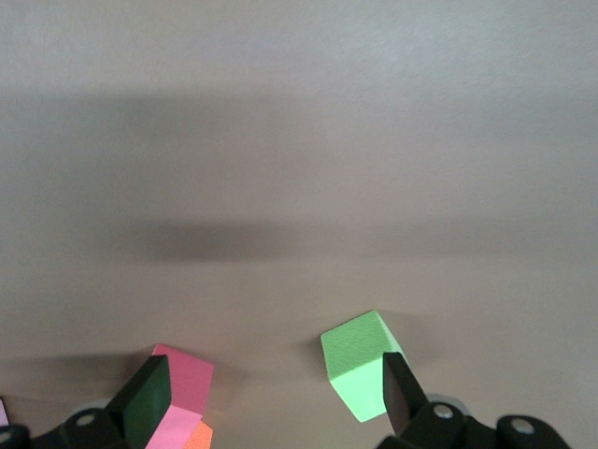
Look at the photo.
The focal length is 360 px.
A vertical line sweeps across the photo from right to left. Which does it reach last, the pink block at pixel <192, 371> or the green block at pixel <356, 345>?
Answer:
The pink block
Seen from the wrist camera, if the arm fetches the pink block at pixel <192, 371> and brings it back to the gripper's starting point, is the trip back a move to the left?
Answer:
No
